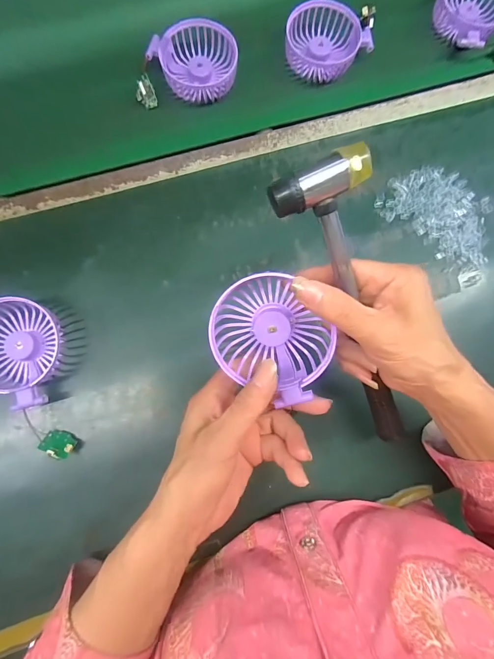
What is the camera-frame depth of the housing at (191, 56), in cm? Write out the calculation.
Opposite edges: (145, 56), (238, 56)
Real span across the line of sight ≈ 11.1 cm
Span in pixels = 238 − 145 = 93 px
Focal length ≈ 320 px
Distance = focal length × real span ÷ span in pixels = 320 × 11.1 ÷ 93 = 38.2 cm
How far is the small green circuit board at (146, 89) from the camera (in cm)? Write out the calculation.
Opposite edges: (141, 74), (154, 109)
Real span across the line of sight ≈ 4.2 cm
Span in pixels = √((154 − 141)² + (109 − 74)²) = 37 px
Distance = focal length × real span ÷ span in pixels = 320 × 4.2 ÷ 37 = 36.3 cm
